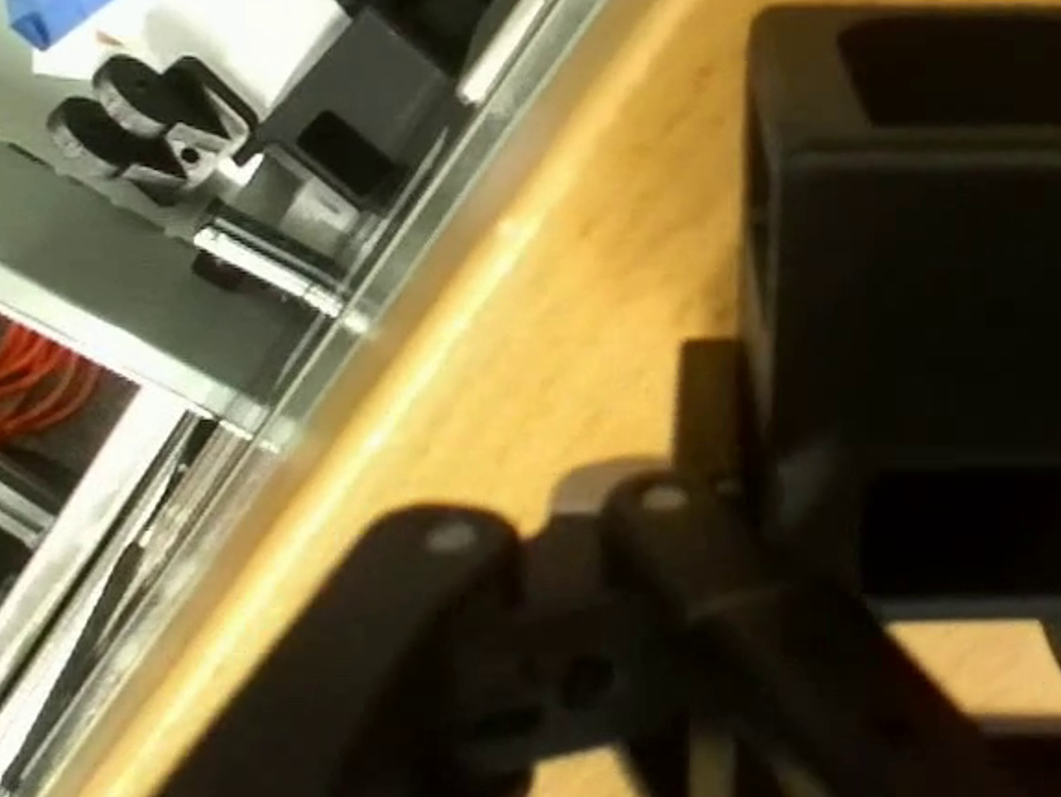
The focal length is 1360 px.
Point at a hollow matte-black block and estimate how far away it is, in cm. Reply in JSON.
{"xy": [1024, 300], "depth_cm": 12.0}
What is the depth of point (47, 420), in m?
1.218
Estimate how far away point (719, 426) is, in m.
0.141
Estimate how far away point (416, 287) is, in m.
0.188
